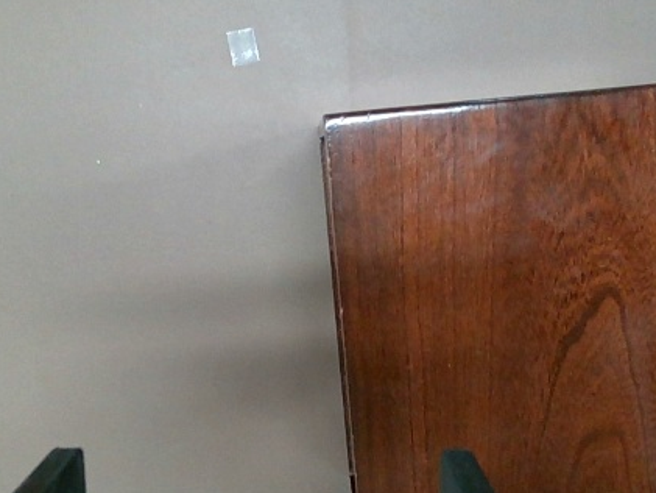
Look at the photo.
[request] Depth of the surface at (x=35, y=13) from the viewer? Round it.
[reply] 51 centimeters
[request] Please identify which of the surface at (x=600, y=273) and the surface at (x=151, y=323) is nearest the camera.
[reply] the surface at (x=600, y=273)
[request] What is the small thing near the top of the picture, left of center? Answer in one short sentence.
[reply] It is a small, shiny, whitish square that looks like a piece of tape or a sticker.
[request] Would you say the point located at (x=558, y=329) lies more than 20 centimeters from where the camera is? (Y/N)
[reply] Y
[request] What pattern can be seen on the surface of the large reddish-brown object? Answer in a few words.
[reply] Dark, streaky grain with curved arches
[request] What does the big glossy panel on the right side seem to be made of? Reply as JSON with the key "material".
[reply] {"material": "wood"}
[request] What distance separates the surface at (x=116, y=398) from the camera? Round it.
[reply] 57 centimeters
